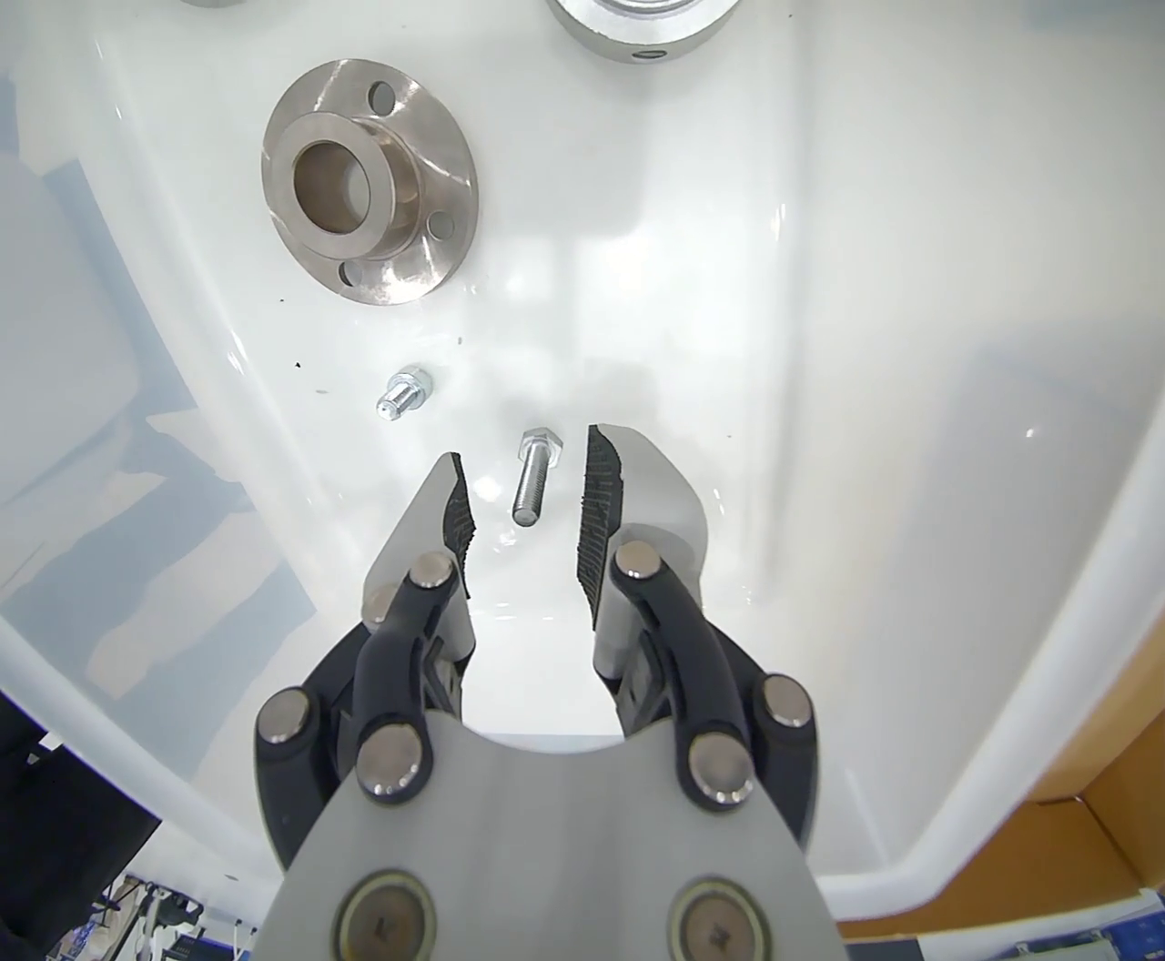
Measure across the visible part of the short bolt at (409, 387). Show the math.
Real size ≈ 2.1 cm
Endpoints: (380, 417), (426, 371)
Size in the image = √((426 − 380)² + (417 − 371)²) = 65 px
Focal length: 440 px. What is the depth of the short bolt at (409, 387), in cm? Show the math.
Depth = focal length × real size / size in the image = 440 × 2.1 / 65 = 14.2 cm
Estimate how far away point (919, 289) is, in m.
0.115
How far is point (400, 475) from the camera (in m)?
0.167
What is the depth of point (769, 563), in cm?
17.6
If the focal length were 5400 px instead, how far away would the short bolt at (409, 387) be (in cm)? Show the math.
Depth = focal length × real size / size in the image = 5400 × 2.1 / 65 = 174.5 cm
